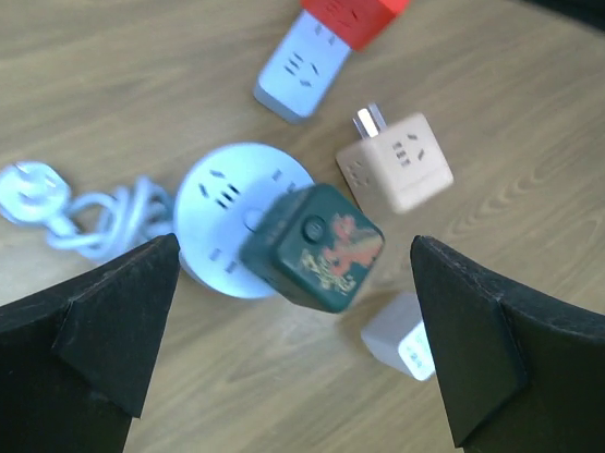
Input: Along the horizontal axis of the image, is the round white socket hub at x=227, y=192 left or right of the beige cube adapter at x=394, y=169?
A. left
B. right
Output: A.
Input: with the dark green cube adapter at x=314, y=246 as reference, is the beige cube adapter at x=394, y=169 up or down in the image
A. up
B. down
Output: A.
